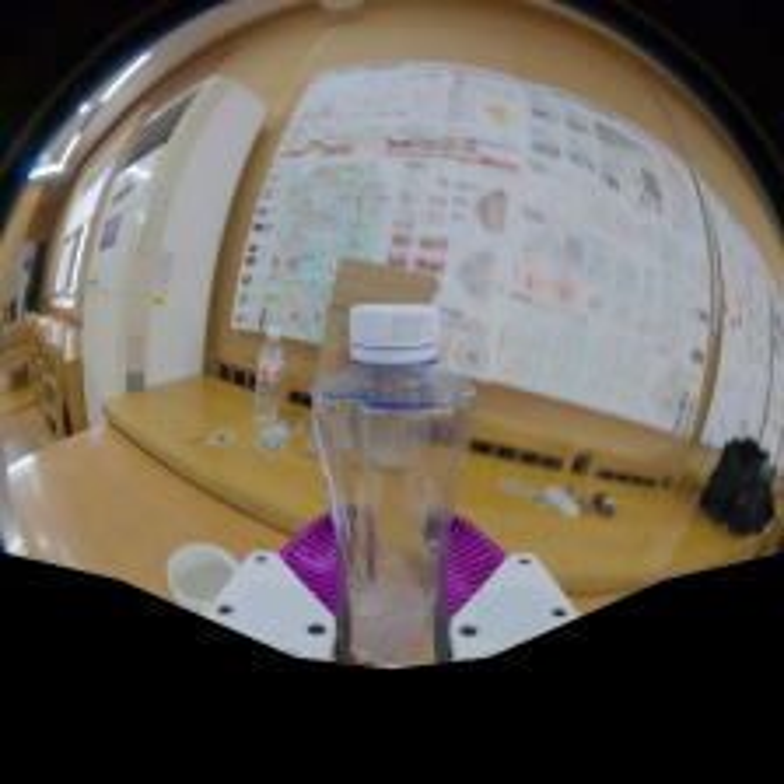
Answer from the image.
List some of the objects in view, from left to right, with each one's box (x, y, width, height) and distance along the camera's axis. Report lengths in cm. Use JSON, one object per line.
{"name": "white cup", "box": [168, 542, 70, 70], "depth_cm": 23.6}
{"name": "cardboard box", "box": [304, 259, 134, 196], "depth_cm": 61.7}

